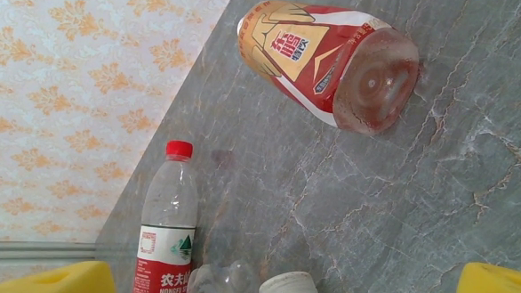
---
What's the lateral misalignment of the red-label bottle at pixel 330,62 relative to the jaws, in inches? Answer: Right 1.0 in.
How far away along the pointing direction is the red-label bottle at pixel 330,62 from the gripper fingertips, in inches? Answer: Approximately 5.4 in.
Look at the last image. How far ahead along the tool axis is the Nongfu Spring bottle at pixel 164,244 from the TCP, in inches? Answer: Approximately 8.8 in.
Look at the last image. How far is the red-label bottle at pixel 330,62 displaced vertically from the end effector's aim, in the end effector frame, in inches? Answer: Up 1.1 in.
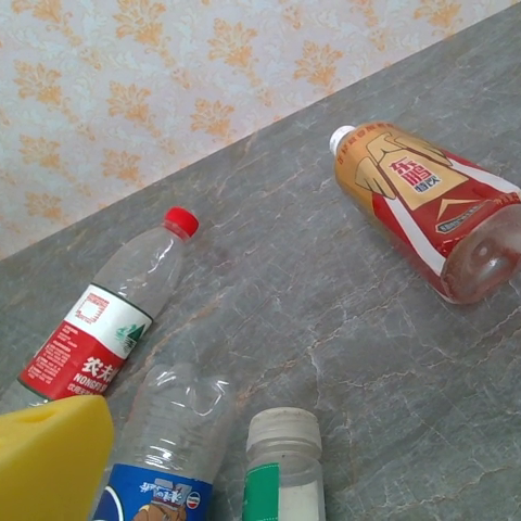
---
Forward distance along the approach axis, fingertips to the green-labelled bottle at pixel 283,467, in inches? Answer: Approximately 2.9 in.
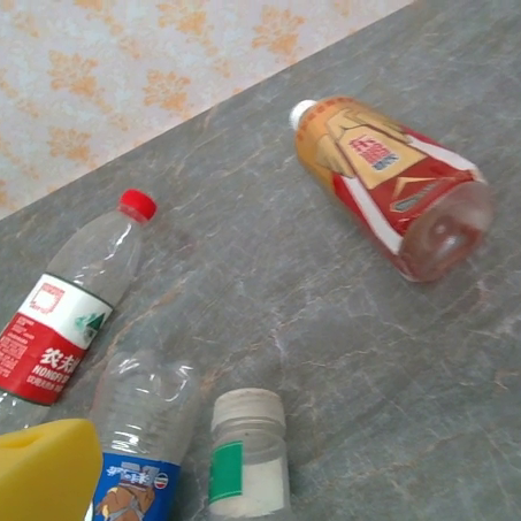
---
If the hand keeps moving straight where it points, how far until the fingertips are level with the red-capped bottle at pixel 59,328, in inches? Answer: Approximately 8.7 in.
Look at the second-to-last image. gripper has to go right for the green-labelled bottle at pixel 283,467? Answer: No.
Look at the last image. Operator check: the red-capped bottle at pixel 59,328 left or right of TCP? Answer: Left.
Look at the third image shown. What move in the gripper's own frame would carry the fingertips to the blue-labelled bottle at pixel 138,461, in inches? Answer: Left 4.0 in, then down 5.1 in, then forward 4.2 in.
